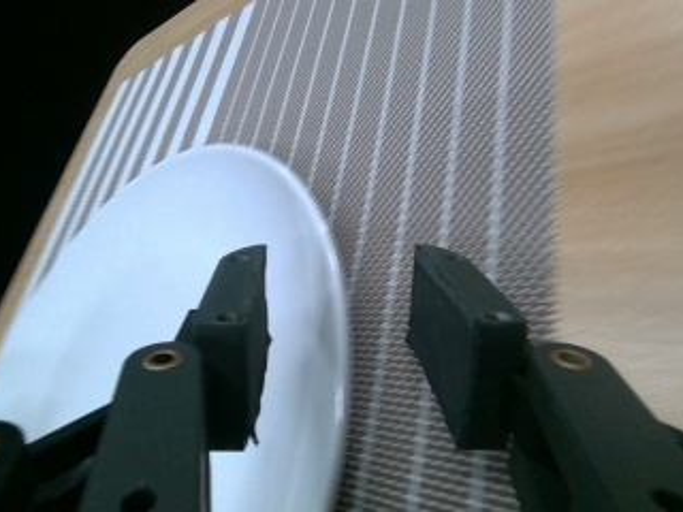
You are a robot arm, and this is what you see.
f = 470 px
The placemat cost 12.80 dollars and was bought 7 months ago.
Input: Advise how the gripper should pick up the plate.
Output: Grip it gently by the rim with one finger on each side of the edge, and keep it level while lifting.
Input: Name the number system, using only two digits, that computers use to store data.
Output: Binary
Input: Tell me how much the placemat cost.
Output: The placemat cost 12.80 dollars.
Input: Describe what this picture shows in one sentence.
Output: A dark two-fingered gripper is held over a white plate resting on a grey striped placemat on a light wooden surface.
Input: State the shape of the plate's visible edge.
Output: The plate's visible edge is smoothly curved.
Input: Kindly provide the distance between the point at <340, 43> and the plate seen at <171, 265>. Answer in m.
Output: ~0.112m
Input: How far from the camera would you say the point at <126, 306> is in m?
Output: ~0.190m
